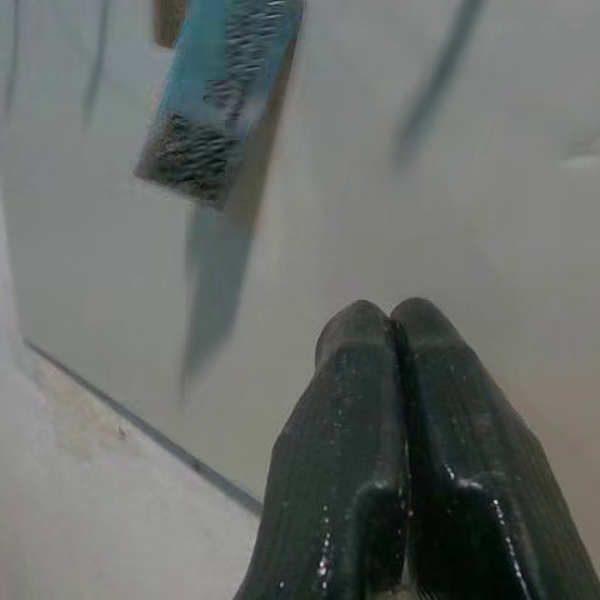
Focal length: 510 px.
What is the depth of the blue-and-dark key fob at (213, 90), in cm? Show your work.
Real size ≈ 2.1 cm
Endpoints: (168, 77), (266, 106)
Size in the image = sqrt((266 - 168)^2 + (106 - 77)^2) = 102 px
Distance from the camera = focal length * real size / size in the image = 510 * 2.1 / 102 = 10.5 cm
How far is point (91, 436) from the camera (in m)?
0.224
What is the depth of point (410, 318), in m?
0.093
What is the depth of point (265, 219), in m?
0.123
